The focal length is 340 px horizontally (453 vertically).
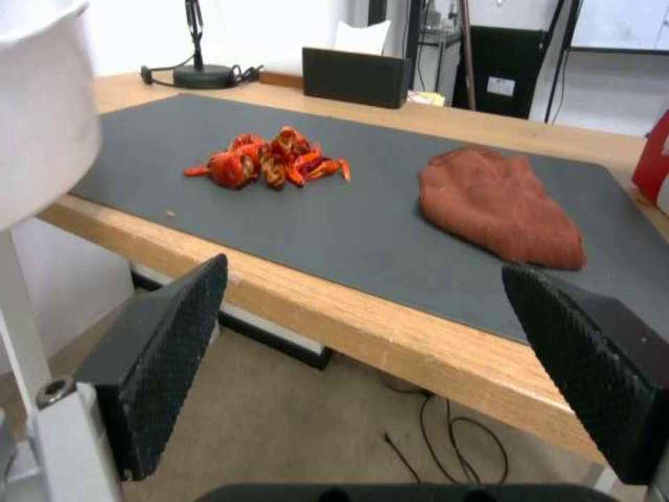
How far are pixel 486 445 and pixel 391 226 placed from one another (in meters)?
0.981

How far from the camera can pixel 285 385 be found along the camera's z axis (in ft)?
3.877

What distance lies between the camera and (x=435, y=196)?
0.338 metres

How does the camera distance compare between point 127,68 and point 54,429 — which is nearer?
point 54,429

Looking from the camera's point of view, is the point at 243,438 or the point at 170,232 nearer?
the point at 170,232

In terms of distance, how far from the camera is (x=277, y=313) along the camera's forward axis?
0.821 feet

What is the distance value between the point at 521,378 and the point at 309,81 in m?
0.697

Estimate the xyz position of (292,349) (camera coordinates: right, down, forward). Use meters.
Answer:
(-0.159, 0.274, 1.270)

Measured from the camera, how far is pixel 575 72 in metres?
2.127

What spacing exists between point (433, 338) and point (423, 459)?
0.933 metres

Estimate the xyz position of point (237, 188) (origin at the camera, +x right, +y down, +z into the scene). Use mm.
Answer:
(-108, -53, 377)

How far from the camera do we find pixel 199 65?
2.692ft

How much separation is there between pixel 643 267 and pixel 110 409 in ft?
1.286

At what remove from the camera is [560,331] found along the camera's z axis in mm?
92

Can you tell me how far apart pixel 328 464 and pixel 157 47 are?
1.074 meters

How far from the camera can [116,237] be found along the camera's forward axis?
310mm

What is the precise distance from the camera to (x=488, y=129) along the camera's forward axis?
25.75 inches

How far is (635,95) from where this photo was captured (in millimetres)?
2043

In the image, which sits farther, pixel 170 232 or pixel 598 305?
pixel 170 232

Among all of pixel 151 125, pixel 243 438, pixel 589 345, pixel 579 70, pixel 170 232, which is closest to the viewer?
pixel 589 345

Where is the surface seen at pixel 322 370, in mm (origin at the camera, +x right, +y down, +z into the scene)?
(-46, 325, 1240)

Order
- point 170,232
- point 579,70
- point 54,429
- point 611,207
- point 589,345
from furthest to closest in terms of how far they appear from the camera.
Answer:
point 579,70
point 611,207
point 170,232
point 589,345
point 54,429
